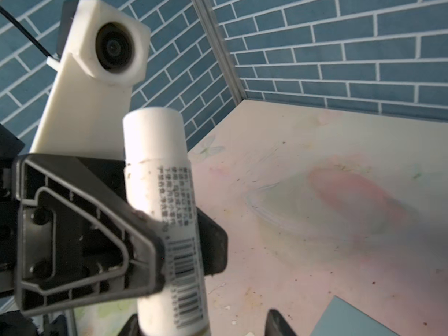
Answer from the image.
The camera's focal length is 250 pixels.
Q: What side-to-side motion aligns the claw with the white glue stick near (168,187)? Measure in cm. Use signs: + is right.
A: -1.1
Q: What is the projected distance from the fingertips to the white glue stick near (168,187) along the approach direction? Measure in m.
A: 0.016
